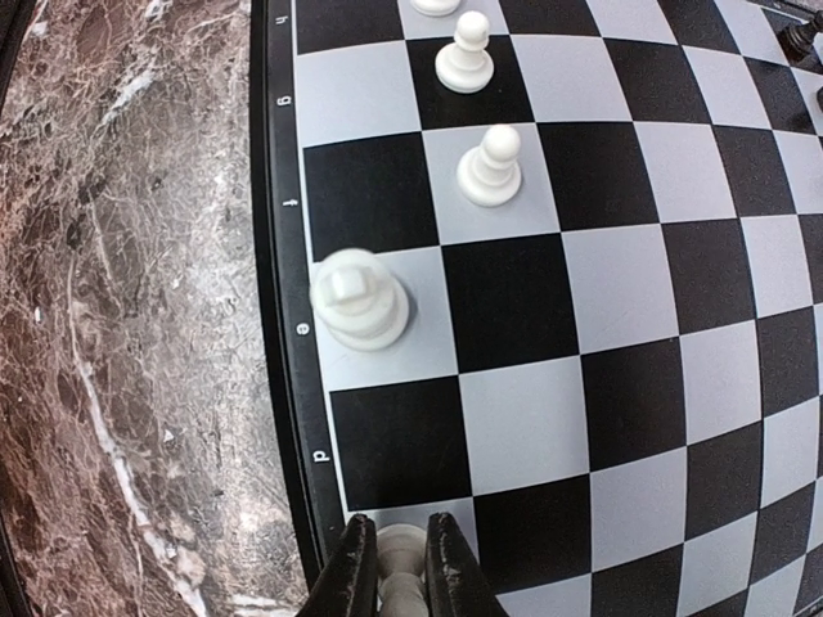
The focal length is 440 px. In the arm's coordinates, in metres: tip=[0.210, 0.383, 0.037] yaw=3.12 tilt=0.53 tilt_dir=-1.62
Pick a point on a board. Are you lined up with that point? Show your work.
Board: at (515, 302)
Spot straight below the gripper: (401, 520)
Offset right in the image ≈ 0.029 m
Offset up in the image ≈ 0.055 m
Image right, in the arm's axes = (cos(yaw), sin(yaw)) = (cos(3.12), sin(3.12)) = (-1.000, 0.022)
Image up, in the arm's axes = (-sin(yaw), cos(yaw)) = (-0.022, -1.000)
Move = offset right × image right + offset up × image up = 0.029 × (-1.000, 0.022) + 0.055 × (-0.022, -1.000) = (-0.030, -0.054) m
New position = tip + move = (0.210, 0.383) + (-0.030, -0.054) = (0.180, 0.329) m
Distance to move = √((-0.030)² + (-0.054)²) = 0.062 m
Lined up (within 0.02 m)? 0.062 ≥ 0.02, so no
